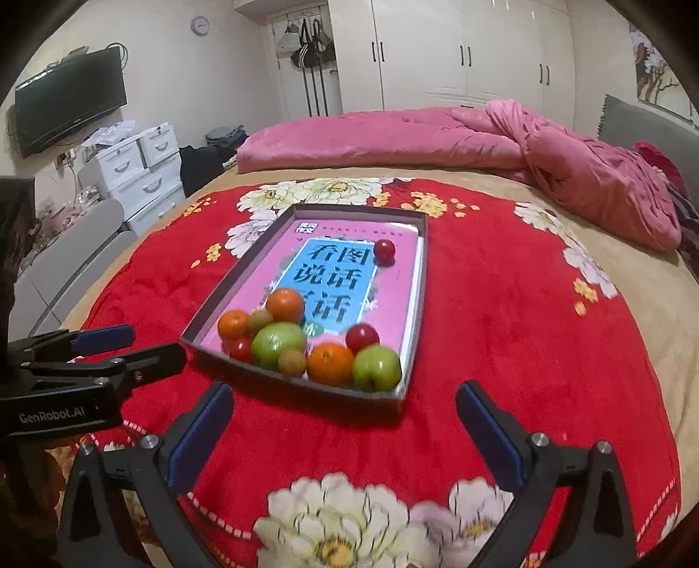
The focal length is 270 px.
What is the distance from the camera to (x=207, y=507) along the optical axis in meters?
0.151

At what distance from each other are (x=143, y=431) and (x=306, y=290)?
25.2cm

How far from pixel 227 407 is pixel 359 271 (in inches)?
10.33

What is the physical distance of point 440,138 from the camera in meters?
0.630

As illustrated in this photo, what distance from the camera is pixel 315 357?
20.9cm

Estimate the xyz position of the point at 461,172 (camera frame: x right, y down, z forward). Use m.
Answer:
(0.320, -0.372, 0.635)

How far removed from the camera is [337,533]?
0.139 meters

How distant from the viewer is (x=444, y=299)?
292 mm

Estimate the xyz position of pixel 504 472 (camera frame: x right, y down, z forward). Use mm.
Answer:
(50, 53, 62)

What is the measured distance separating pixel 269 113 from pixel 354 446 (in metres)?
3.551

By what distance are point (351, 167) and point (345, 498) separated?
770 millimetres

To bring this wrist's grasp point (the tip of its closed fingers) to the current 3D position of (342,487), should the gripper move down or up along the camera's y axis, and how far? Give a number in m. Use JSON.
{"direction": "down", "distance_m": 0.099}

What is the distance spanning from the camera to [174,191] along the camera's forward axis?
1.263 meters

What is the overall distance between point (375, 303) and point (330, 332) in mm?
62

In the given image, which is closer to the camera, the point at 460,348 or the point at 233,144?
the point at 460,348

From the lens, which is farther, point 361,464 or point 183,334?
point 183,334

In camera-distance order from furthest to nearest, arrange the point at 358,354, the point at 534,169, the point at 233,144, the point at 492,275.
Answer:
the point at 233,144, the point at 534,169, the point at 492,275, the point at 358,354

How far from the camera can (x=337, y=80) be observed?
7.661 feet

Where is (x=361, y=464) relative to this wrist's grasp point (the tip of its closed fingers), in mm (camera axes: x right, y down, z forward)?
(10, 85, 50)

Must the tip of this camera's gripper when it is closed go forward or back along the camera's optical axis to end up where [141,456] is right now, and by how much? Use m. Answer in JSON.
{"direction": "back", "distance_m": 0.076}

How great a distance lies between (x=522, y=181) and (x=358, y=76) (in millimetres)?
2249

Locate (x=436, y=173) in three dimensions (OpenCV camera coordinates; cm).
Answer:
(24.1, -35.6, 63.2)

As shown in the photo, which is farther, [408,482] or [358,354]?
[358,354]

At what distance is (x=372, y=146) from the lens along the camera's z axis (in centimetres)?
66.4

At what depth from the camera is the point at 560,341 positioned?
0.740ft

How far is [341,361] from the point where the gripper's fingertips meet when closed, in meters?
0.079

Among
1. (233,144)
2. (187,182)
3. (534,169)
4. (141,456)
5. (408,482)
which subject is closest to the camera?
(141,456)
